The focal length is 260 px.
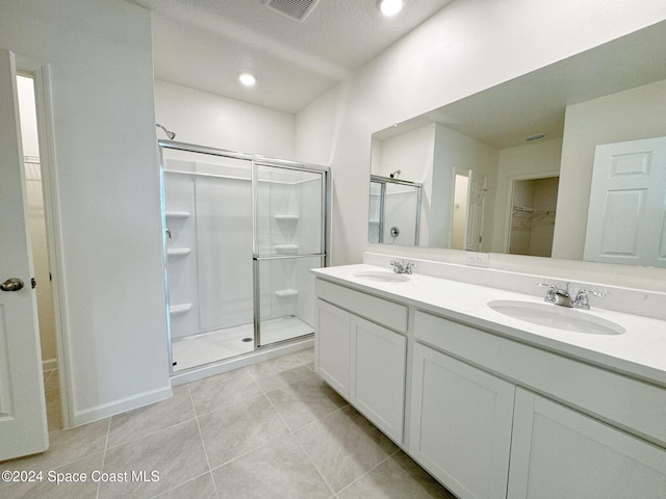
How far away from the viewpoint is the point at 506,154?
1.42 meters

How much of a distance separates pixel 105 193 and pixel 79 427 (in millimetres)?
1398

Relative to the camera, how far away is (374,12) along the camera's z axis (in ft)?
5.36

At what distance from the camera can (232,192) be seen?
2826 mm

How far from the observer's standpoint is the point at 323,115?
2.68 metres

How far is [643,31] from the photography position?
985 mm

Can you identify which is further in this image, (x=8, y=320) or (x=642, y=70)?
(x=8, y=320)

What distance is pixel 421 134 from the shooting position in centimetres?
181

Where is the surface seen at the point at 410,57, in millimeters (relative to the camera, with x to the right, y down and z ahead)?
(539, -1334, 1797)

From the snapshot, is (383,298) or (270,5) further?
(270,5)

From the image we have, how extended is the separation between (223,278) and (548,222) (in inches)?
111

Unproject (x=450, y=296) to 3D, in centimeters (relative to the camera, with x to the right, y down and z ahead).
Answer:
(55, 22, 122)

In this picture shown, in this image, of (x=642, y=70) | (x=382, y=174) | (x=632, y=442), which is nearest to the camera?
(x=632, y=442)

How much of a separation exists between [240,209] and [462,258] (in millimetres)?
2291

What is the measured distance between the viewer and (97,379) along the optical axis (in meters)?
1.59

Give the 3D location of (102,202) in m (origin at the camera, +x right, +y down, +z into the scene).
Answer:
(-1.36, -0.28, 1.53)

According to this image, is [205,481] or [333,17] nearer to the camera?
[205,481]

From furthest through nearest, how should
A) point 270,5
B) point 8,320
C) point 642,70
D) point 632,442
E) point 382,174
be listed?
point 382,174, point 270,5, point 8,320, point 642,70, point 632,442

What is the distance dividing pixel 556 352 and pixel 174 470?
1.72 m

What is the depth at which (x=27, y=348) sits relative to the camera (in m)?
1.31

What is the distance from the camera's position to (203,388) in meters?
1.92

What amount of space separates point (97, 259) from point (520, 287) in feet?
7.80

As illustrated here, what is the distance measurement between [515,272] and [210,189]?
272 cm
